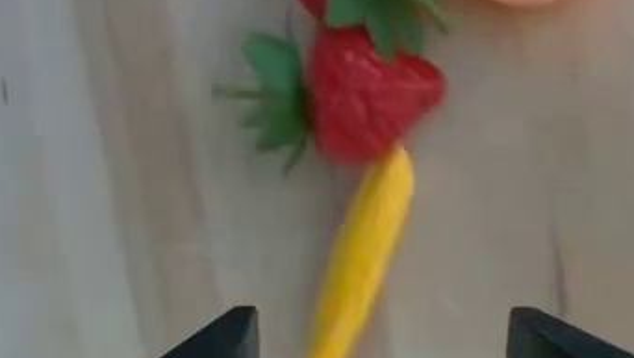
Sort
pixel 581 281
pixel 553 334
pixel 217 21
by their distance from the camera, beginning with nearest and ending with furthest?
pixel 553 334, pixel 581 281, pixel 217 21

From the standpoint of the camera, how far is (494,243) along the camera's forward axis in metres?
0.153

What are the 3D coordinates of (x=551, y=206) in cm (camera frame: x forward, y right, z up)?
(15.1, 6.0, -0.7)

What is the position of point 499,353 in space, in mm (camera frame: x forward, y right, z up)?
(152, 47, -45)

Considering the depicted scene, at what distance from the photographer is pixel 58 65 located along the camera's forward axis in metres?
0.179

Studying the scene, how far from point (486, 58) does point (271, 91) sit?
5.8cm

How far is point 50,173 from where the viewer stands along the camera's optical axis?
0.584 ft

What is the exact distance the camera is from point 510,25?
0.507ft

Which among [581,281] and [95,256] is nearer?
[581,281]

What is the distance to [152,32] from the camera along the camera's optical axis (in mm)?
173

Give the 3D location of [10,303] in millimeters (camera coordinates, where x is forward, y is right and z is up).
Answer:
(179, -91, -37)

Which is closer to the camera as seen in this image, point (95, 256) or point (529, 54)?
point (529, 54)

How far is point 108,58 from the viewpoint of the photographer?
176 mm

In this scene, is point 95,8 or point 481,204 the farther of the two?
point 95,8

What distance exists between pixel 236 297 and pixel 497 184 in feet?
0.251

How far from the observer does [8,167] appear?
181 millimetres

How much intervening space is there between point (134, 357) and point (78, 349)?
0.017 m

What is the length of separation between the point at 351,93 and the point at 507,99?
4.6 cm

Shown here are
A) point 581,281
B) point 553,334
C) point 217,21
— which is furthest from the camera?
point 217,21

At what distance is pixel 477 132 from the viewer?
0.155m

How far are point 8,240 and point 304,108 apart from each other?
10.2 cm

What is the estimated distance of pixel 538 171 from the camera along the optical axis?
5.97 inches

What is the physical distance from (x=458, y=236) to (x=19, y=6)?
14.1 cm
